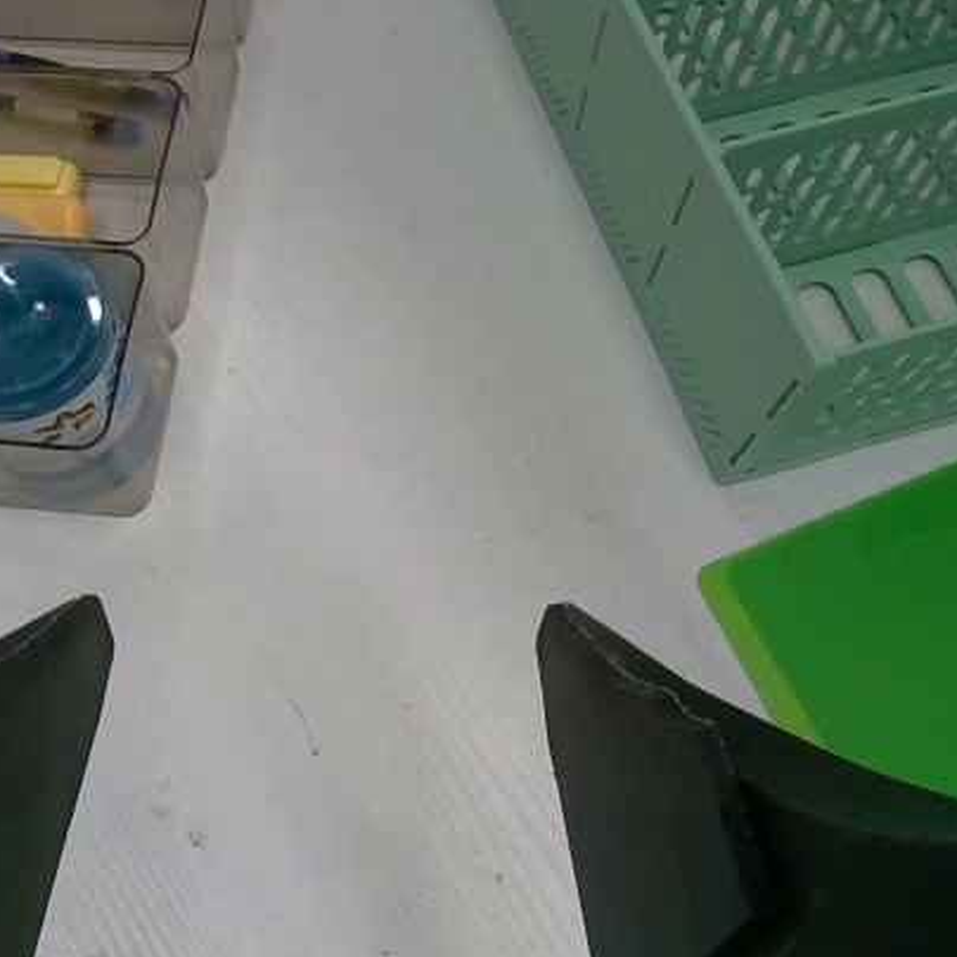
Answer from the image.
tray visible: Yes.
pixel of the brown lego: Brown lego not visible.
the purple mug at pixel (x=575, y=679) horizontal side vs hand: Not in the image.
